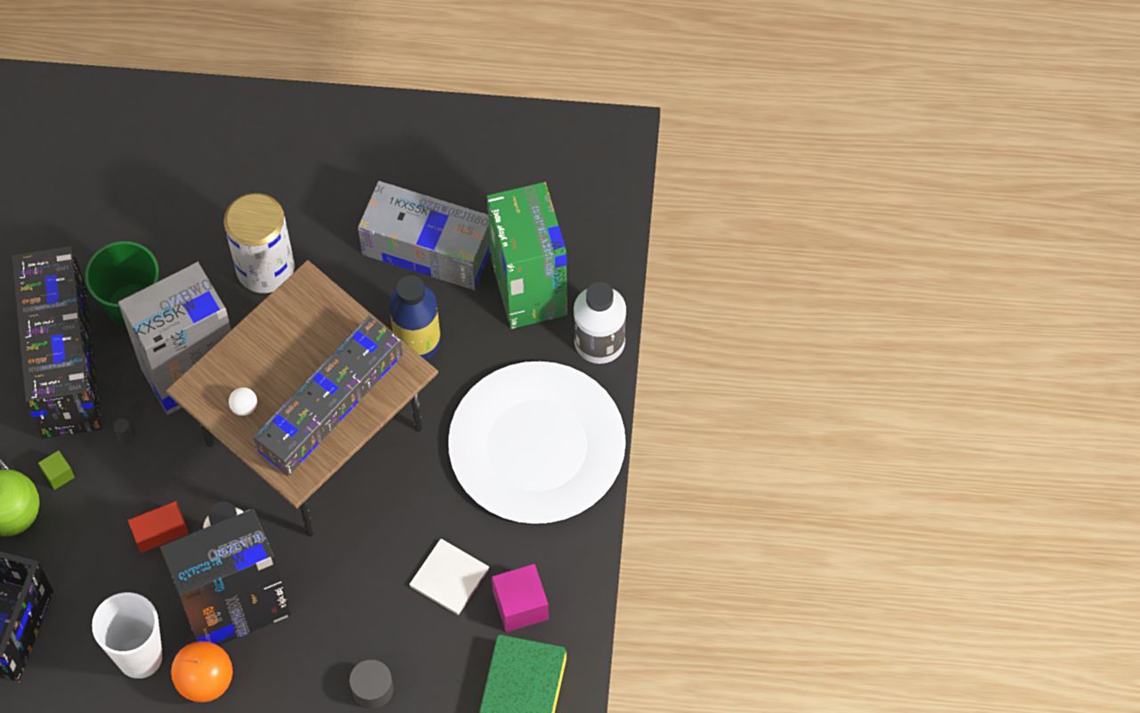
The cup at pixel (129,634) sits 2.94 metres from the camera.
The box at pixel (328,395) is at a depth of 2.88 metres.
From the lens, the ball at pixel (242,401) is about 2.89 metres away.
